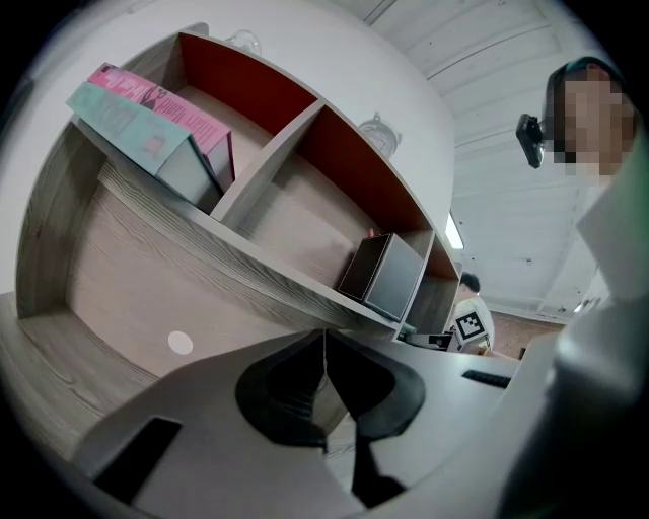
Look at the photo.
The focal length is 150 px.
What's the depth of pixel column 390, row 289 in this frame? Its depth is about 8.5 in.
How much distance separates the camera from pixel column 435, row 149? About 21.6 in from the camera.
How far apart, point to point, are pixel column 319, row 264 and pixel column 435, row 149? Approximately 31.7 in.
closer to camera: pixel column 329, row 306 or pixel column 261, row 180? That's pixel column 261, row 180.
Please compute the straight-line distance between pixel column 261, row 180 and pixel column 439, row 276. Best guess: 21.8 in.
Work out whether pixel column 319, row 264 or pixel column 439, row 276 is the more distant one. Pixel column 439, row 276 is farther.
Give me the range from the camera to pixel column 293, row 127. About 5.4 in.
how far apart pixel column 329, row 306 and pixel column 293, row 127 That's roughly 12.0 in.
